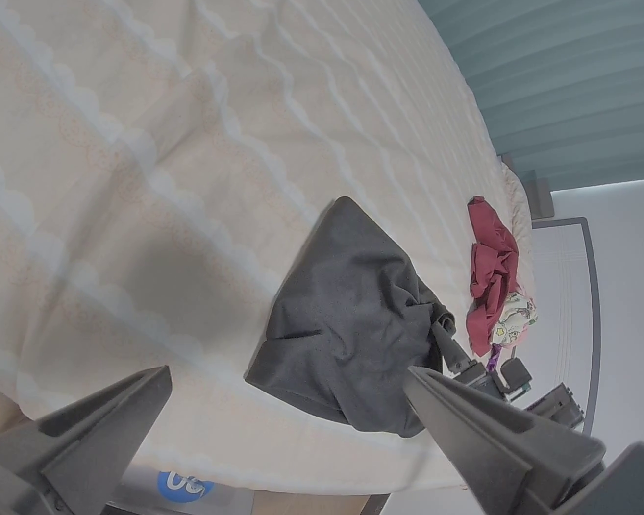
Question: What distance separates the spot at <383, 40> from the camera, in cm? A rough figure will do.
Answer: 39 cm or so.

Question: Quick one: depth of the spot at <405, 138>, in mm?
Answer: About 379 mm from the camera.

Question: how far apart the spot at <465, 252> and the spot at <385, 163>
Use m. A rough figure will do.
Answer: About 0.35 m apart.

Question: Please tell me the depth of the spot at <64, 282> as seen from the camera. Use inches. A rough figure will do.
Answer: That's 4 in.

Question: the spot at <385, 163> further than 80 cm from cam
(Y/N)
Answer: N

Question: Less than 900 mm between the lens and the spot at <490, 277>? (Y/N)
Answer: Y

